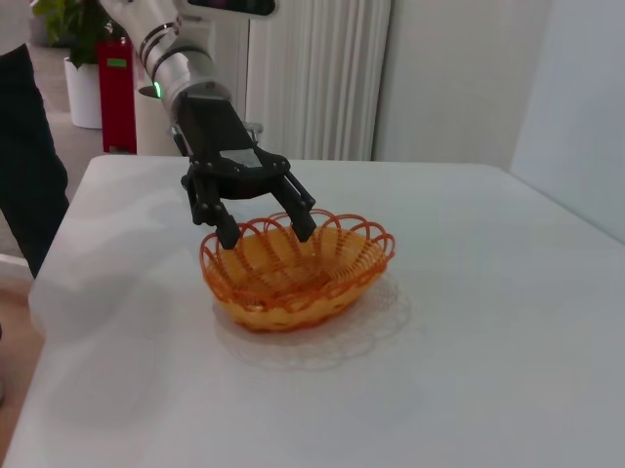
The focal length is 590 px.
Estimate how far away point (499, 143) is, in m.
0.926
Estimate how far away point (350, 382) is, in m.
0.388
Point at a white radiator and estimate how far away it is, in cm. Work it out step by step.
Pixel: (317, 78)
Edge pixels: (247, 75), (380, 81)
Size in the image = √((380 − 247)² + (81 − 75)²) = 133 px
True size ≈ 38.9 cm
Depth = focal length × true size / size in the image = 590 × 38.9 / 133 = 172.6 cm
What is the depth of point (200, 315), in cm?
45.0
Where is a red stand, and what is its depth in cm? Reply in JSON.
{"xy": [117, 93], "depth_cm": 322.1}
